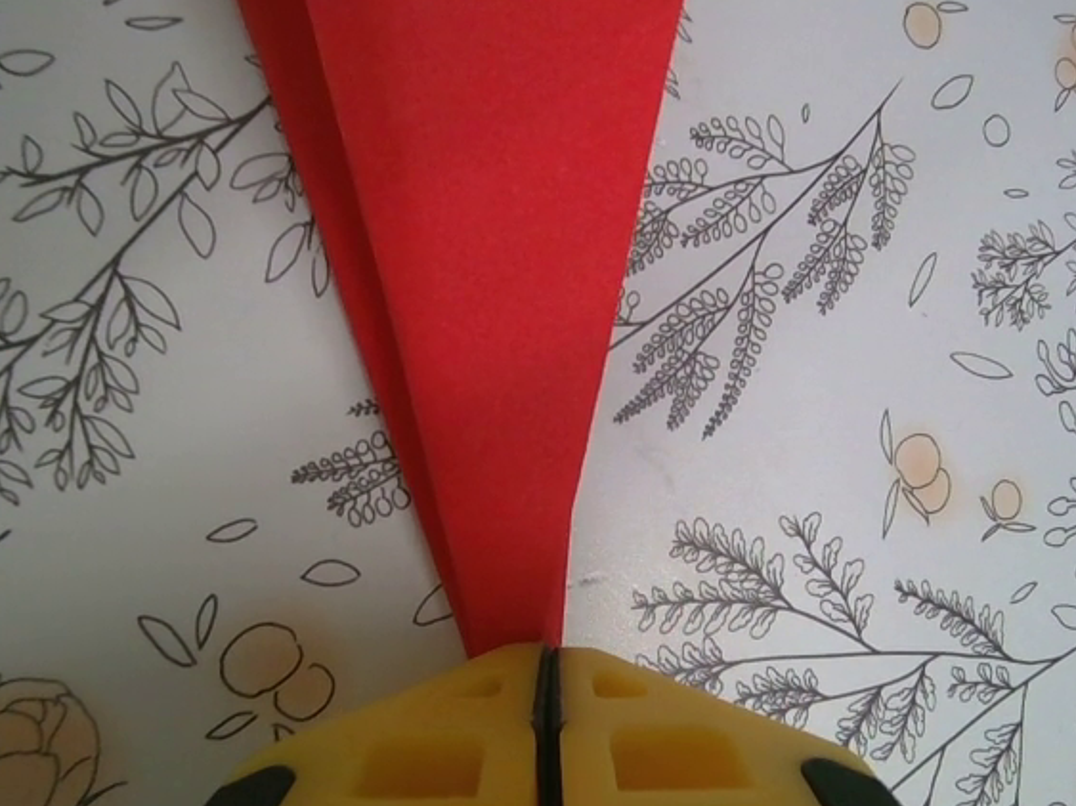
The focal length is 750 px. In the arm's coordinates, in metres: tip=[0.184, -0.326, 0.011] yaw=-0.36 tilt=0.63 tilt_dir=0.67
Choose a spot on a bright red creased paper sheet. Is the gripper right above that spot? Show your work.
Bright red creased paper sheet: at (469, 96)
Going straight down, the gripper lands at: (541, 680)
Offset right in the picture ≈ -0.011 m
Offset up in the picture ≈ 0.072 m
Picture right, in the arm's axes = (cos(yaw), sin(yaw)) = (cos(-0.36), sin(-0.36)) = (0.936, -0.352)
Picture up, in the arm's axes = (-sin(yaw), cos(yaw)) = (0.352, 0.936)
Move = offset right * picture right + offset up * picture up = -0.011 * (0.936, -0.352) + 0.072 * (0.352, 0.936) = (0.015, 0.071) m
Target = tip + move = (0.184, -0.326) + (0.015, 0.071) = (0.199, -0.255) m
Length of the move = sqrt(0.015^2 + 0.071^2) = 0.073 m
Lined up (within 0.02 m)? 0.073 >= 0.02, so no
